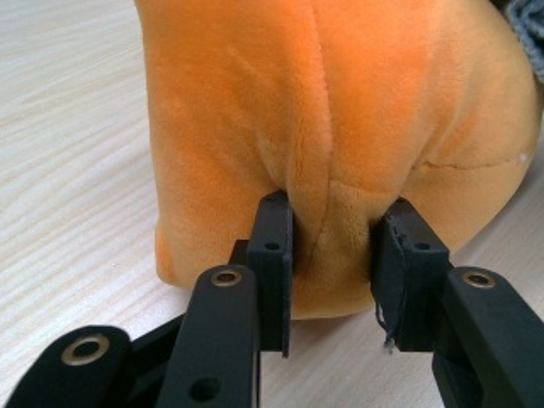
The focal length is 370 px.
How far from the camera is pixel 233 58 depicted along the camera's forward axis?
0.264ft

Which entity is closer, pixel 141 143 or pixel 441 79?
pixel 441 79

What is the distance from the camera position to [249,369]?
0.05 meters

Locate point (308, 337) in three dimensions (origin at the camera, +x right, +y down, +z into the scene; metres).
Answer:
(0.014, 0.050, 0.139)

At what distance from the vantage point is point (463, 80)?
0.10 m

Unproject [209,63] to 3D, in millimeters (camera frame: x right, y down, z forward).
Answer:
(-14, -31, 83)

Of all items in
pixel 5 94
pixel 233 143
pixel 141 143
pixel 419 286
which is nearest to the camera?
pixel 419 286

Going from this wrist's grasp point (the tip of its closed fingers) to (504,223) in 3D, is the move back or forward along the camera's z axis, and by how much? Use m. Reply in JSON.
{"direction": "forward", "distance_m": 0.054}

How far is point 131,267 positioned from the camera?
6.29 inches

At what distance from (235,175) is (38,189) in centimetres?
14.0

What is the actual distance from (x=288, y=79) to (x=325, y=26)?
0.062 ft

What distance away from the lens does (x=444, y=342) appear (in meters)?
0.07

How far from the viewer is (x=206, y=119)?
0.09m

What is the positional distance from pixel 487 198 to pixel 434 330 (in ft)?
0.18

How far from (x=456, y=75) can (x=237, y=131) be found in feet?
0.20

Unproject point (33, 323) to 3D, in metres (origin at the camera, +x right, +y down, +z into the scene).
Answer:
(-0.090, 0.046, 0.147)

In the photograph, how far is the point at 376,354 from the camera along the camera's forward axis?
0.13 meters

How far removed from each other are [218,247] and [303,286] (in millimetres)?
26

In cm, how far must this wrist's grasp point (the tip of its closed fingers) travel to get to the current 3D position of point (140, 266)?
9.0

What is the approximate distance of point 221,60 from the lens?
0.268ft

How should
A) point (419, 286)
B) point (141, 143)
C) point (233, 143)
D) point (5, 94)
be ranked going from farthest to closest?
point (5, 94), point (141, 143), point (233, 143), point (419, 286)

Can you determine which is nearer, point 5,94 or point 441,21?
point 441,21

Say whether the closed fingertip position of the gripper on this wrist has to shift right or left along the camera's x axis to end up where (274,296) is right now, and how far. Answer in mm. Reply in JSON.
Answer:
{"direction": "left", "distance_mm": 18}

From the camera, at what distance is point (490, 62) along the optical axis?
9.9cm

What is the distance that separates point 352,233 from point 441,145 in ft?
0.10

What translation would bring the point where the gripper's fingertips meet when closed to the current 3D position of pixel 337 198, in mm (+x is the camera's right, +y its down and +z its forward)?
(-4, -9, -29)

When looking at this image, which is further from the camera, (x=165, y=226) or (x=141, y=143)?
(x=141, y=143)
